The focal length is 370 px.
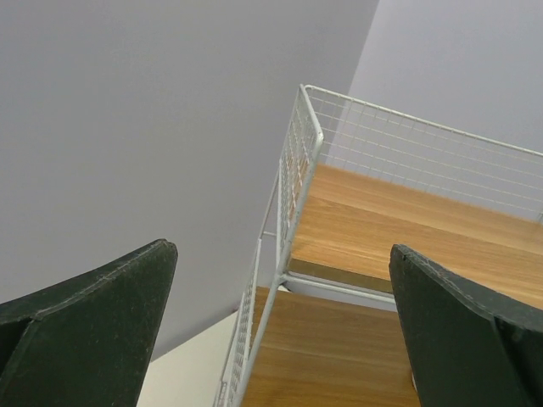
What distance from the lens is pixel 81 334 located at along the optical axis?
0.285 ft

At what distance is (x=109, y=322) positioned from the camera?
99mm

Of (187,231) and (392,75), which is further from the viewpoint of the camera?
(392,75)

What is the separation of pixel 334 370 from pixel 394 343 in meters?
0.090

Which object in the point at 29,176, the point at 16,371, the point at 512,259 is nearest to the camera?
the point at 16,371

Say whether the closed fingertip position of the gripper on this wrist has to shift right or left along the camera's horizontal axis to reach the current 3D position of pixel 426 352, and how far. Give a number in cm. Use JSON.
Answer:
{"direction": "right", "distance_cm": 4.2}

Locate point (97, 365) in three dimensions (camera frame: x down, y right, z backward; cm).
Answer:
(4.1, -4.4, -9.5)

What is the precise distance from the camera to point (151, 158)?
1.461 ft

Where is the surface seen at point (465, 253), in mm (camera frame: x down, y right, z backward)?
(36, 137, -249)

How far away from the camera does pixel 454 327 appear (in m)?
0.086

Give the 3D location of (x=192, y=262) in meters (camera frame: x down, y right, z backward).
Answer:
(0.093, -0.124, -0.586)

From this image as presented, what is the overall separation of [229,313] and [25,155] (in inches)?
19.77

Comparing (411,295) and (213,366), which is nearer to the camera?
(411,295)

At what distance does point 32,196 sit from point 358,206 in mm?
302

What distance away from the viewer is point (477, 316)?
0.076 metres

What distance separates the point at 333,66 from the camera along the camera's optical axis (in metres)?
0.644

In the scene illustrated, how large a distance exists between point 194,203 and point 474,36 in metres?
0.520

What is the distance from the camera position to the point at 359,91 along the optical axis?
2.333 feet

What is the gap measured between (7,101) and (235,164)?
300 mm

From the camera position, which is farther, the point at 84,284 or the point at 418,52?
the point at 418,52

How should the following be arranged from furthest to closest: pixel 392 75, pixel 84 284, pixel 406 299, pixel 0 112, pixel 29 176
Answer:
pixel 392 75 → pixel 29 176 → pixel 0 112 → pixel 406 299 → pixel 84 284

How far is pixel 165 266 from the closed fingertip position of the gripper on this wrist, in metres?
0.045

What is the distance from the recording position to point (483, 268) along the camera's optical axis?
235 millimetres

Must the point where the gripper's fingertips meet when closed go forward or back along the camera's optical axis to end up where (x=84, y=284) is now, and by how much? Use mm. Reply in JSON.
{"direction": "back", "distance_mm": 52}

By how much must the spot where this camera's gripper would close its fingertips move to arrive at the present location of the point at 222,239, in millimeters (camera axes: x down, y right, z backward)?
(42, -85, -475)

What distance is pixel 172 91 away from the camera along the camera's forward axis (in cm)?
43.1

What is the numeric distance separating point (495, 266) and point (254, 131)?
399 mm
